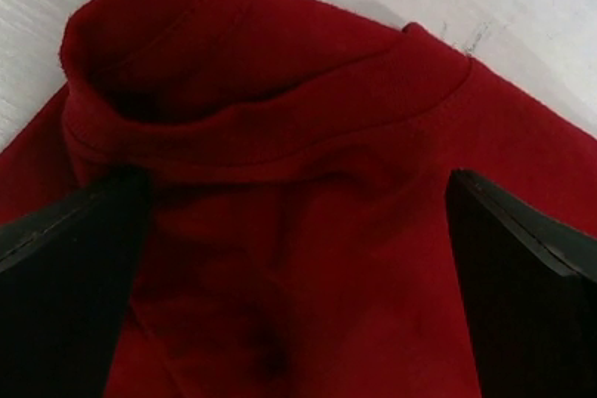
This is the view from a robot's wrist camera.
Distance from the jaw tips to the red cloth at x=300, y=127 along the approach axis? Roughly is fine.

1 cm

